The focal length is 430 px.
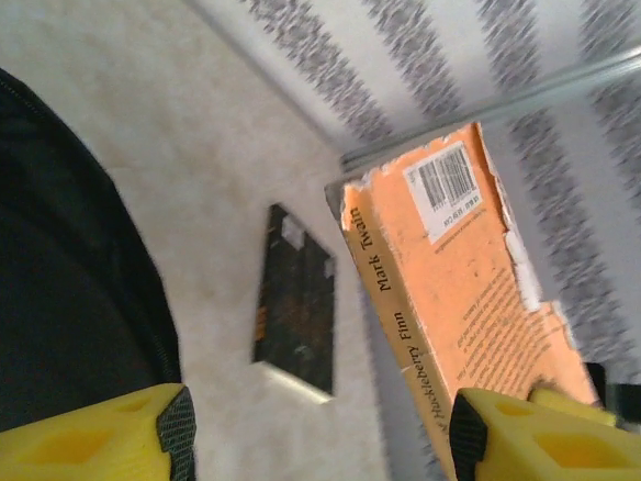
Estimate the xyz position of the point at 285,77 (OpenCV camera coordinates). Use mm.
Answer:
(-55, -257, 684)

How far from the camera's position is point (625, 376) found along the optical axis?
2.001ft

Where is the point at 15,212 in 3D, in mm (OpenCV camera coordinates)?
(-130, -12, 182)

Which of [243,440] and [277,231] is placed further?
[277,231]

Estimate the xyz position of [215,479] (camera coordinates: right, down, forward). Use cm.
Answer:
(-8.5, 19.4, 34.5)

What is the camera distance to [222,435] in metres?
0.366

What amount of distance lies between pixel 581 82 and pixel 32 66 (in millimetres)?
794

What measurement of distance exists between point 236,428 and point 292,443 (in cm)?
9.4

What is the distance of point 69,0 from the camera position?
1.135 feet

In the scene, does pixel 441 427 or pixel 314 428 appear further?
pixel 314 428

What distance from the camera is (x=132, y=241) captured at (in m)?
0.224

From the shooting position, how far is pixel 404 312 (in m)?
0.160

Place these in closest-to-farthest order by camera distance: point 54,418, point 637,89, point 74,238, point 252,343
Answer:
point 54,418 < point 74,238 < point 252,343 < point 637,89

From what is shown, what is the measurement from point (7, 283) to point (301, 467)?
381mm

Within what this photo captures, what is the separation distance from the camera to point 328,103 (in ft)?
2.491

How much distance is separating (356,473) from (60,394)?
0.491 meters

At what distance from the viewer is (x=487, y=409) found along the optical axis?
0.078m

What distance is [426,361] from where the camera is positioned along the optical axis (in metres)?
0.162

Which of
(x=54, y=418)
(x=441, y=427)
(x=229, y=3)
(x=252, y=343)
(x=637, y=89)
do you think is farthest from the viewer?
(x=637, y=89)

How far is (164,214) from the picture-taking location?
0.376 meters

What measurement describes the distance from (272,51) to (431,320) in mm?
571

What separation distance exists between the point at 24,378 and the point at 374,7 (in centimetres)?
59.4

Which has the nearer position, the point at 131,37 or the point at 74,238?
the point at 74,238
